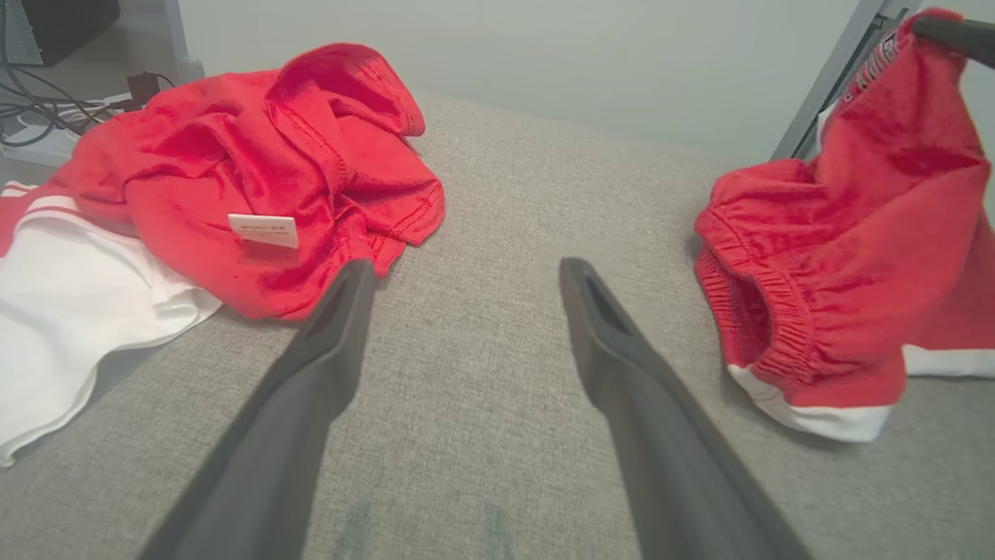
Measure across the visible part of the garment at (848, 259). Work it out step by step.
Real size ≈ 13.4 cm
Opposite edges: (714, 314), (982, 206)
Size in the image = √((982 − 714)² + (314 − 206)²) = 289 px
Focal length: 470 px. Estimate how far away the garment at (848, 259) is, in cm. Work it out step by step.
Distance from the camera = focal length × real size ÷ size in the image = 470 × 13.4 ÷ 289 = 21.8 cm
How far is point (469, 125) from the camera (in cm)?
40.4
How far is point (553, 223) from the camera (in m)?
0.290
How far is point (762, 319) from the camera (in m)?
0.231
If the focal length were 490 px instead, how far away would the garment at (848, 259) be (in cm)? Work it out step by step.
Distance from the camera = focal length × real size ÷ size in the image = 490 × 13.4 ÷ 289 = 22.7 cm
